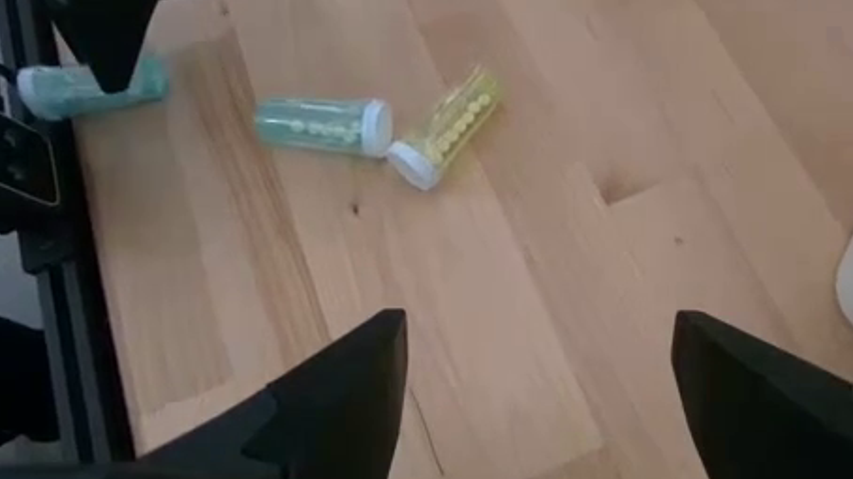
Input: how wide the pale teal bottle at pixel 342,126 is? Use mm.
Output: The pale teal bottle at pixel 342,126: about 23 mm.
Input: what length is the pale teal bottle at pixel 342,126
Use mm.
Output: I make the pale teal bottle at pixel 342,126 about 67 mm.
